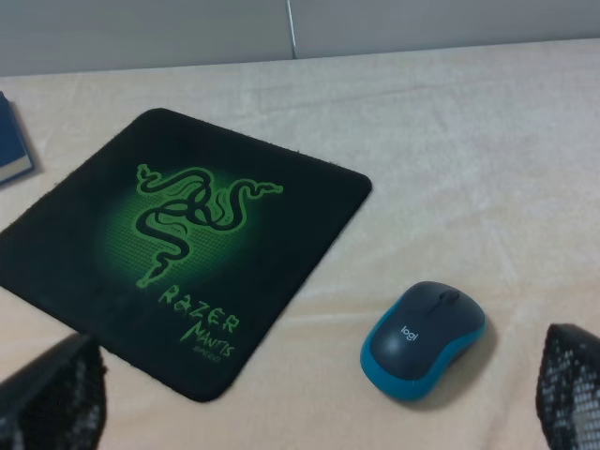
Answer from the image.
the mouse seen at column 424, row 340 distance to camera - 37 cm.
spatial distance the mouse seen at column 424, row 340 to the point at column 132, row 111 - 44 cm.
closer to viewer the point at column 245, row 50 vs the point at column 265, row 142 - The point at column 265, row 142.
